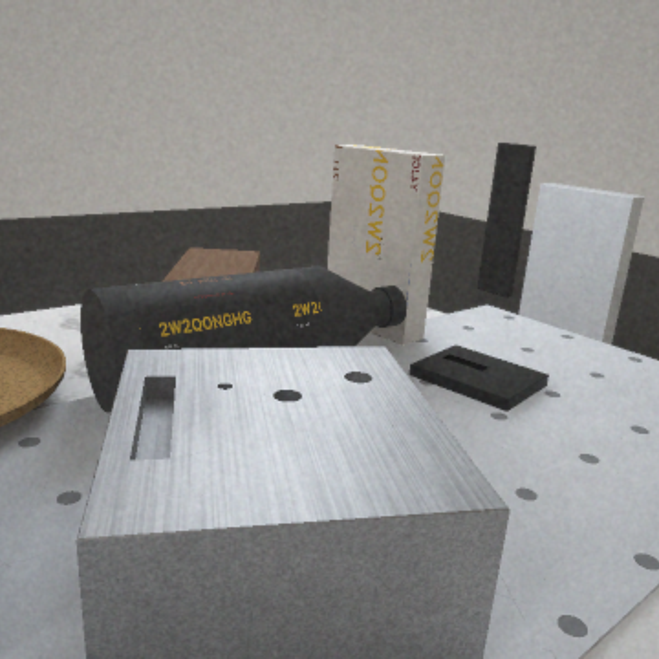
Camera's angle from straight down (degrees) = 71
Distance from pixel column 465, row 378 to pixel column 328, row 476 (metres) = 0.24
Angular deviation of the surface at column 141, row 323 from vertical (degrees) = 41
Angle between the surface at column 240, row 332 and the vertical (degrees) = 19
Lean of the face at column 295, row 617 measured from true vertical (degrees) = 0
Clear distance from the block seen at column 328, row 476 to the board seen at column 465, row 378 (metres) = 0.11
